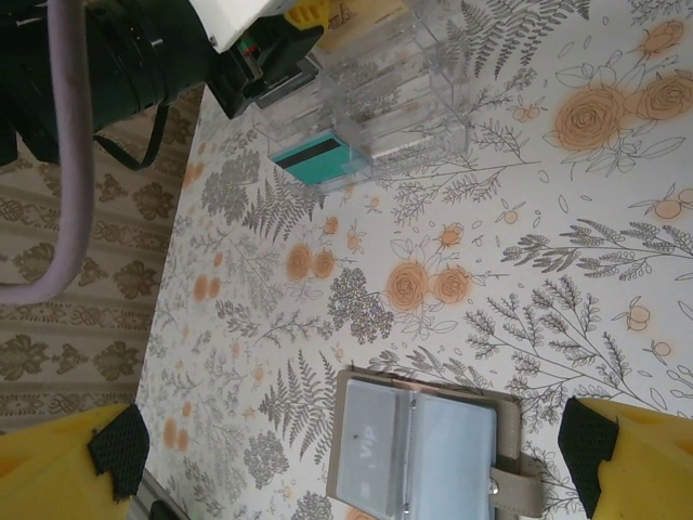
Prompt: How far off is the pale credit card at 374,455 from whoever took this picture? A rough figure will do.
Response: 323 millimeters

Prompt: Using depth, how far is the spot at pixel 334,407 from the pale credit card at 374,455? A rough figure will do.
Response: 65 millimeters

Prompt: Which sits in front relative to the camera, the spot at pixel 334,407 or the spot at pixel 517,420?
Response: the spot at pixel 517,420

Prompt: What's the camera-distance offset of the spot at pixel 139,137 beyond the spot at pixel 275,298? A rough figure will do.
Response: 260 millimeters

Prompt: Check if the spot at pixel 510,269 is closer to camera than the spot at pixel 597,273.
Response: no

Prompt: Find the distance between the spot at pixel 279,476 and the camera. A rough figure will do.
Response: 407 millimeters

